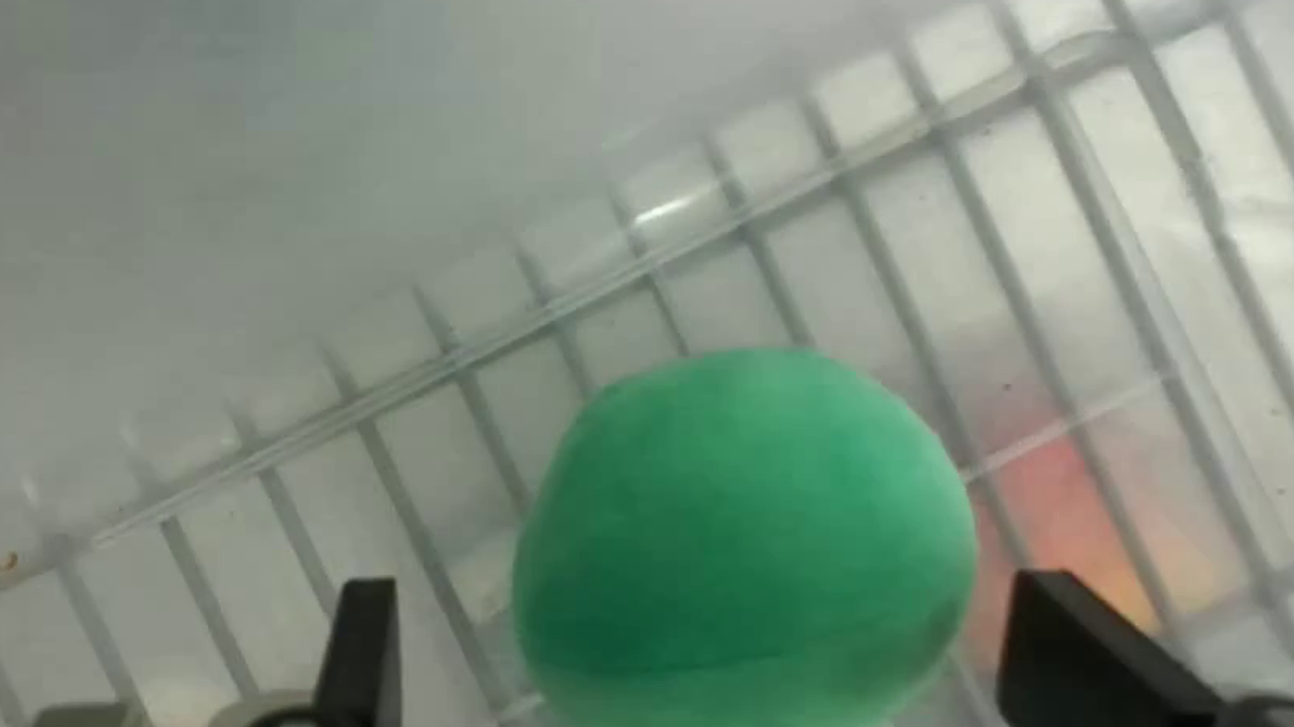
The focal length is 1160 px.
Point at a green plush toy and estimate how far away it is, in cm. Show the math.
Location: (747, 562)
Edge pixels: (511, 573), (977, 543)
Span in pixels = sqrt((977 - 511)^2 + (573 - 543)^2) = 467 px
Physical span: about 6.4 cm
Distance from the camera = focal length * physical span / span in pixels = 1160 * 6.4 / 467 = 15.9 cm
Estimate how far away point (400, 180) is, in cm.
20.5
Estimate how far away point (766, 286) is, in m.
0.21
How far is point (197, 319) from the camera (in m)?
0.20
